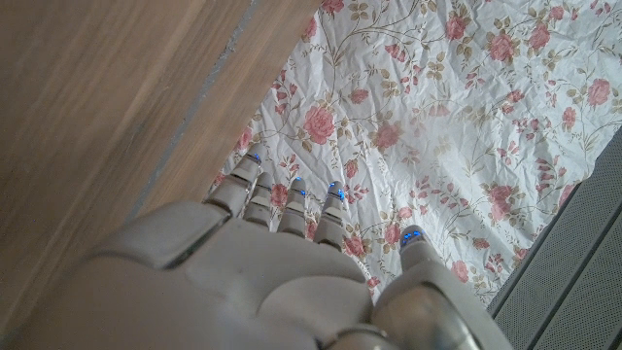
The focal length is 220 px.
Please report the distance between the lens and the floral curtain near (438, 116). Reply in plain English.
It's 21.9 inches away.

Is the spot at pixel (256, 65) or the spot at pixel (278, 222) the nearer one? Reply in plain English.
The spot at pixel (256, 65) is nearer.

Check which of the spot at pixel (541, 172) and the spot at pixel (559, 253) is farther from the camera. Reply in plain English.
That's the spot at pixel (559, 253).

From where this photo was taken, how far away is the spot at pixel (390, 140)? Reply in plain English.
I'd estimate 22.0 inches.

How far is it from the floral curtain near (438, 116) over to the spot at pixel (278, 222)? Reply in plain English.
18.9 inches or so.

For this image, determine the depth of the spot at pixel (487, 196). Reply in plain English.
Around 23.5 inches.

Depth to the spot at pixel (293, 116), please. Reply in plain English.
20.9 inches.

